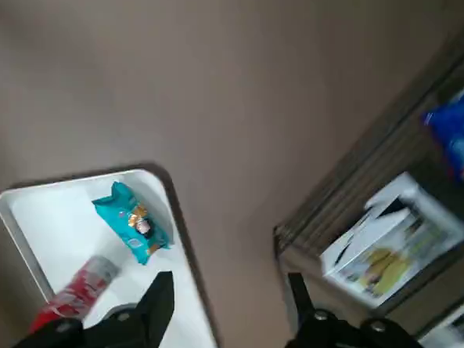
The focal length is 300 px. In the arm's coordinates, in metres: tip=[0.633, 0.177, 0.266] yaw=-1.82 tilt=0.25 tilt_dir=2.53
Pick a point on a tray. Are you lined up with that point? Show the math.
Tray: at (56, 230)
Going straight down, the gripper lands at: (259, 151)
Error right in the picture ≈ -0.316 m
Error up in the picture ≈ -0.133 m
Picture right, in the arm's axes = (cos(yaw), sin(yaw)) = (cos(-1.82), sin(-1.82)) = (-0.247, -0.969)
Picture up, in the arm's axes = (-sin(yaw), cos(yaw)) = (0.969, -0.247)
Move = error right × picture right + error up × picture up = -0.316 × (-0.247, -0.969) + (-0.133) × (0.969, -0.247) = (-0.051, 0.339) m
New position = tip + move = (0.633, 0.177) + (-0.051, 0.339) = (0.582, 0.516) m
Distance to move = √((-0.051)² + 0.339²) = 0.343 m
Lined up (within 0.02 m)? 0.343 ≥ 0.02, so no
